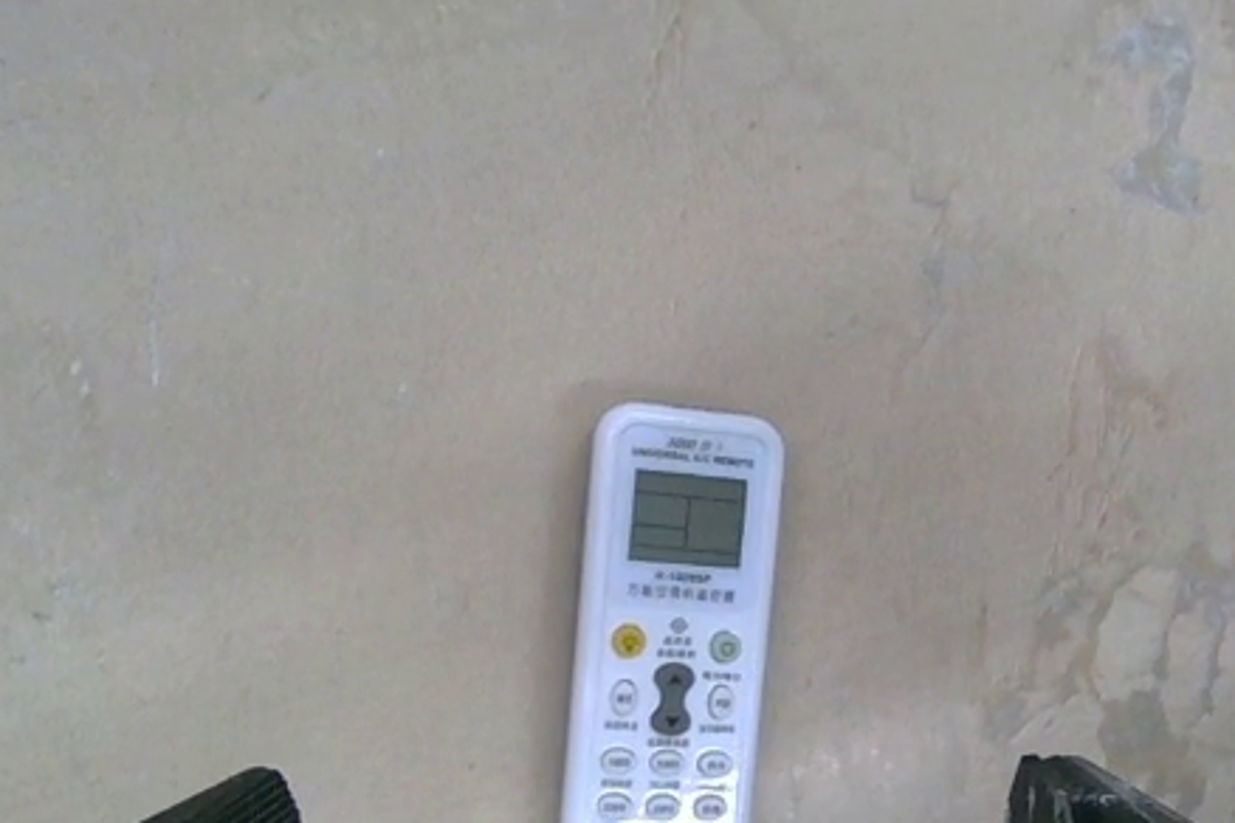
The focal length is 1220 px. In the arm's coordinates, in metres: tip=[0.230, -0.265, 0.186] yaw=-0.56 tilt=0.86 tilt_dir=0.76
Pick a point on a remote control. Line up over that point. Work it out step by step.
Remote control: at (683, 463)
Going straight down, the gripper lands at: (509, 658)
Error right in the image ≈ 0.040 m
Error up in the image ≈ 0.050 m
Image right, in the arm's axes = (cos(yaw), sin(yaw)) = (cos(-0.56), sin(-0.56)) = (0.847, -0.531)
Image up, in the arm's axes = (-sin(yaw), cos(yaw)) = (0.531, 0.847)
Move = error right × image right + error up × image up = 0.040 × (0.847, -0.531) + 0.050 × (0.531, 0.847) = (0.060, 0.021) m
Target = tip + move = (0.230, -0.265) + (0.060, 0.021) = (0.290, -0.244) m
Length of the move = √(0.060² + 0.021²) = 0.064 m
Lined up before the move (within 0.02 m)? 0.064 ≥ 0.02, so no
